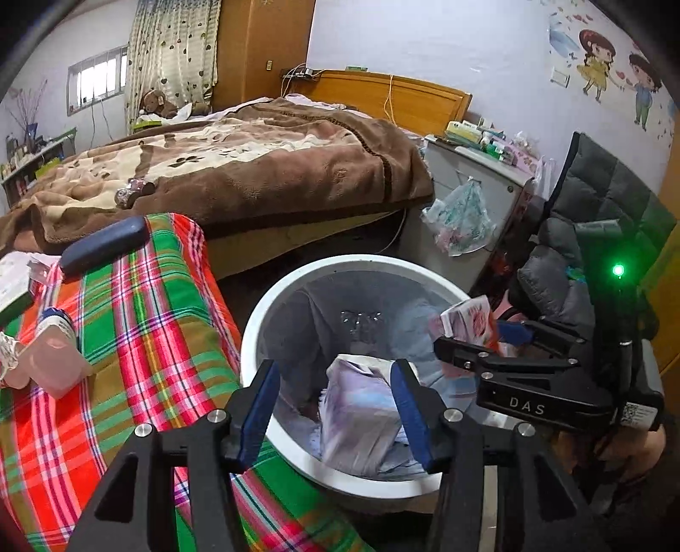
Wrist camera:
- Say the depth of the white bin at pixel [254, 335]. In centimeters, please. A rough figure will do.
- Depth: 20 cm.
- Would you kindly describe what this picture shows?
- A bedroom with a blanket-covered bed, a plaid cloth in the foreground, and grippers around an open lined bin, one of them holding a small packet.
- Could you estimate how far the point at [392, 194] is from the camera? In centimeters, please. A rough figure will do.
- I'd say 83 cm.
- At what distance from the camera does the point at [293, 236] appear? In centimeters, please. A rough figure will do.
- Maybe 70 cm.
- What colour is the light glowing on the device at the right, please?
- Bright green
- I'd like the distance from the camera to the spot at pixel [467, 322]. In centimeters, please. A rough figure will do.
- Looks like 18 cm.
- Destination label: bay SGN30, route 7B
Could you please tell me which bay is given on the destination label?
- The bay given on the label is SGN30.
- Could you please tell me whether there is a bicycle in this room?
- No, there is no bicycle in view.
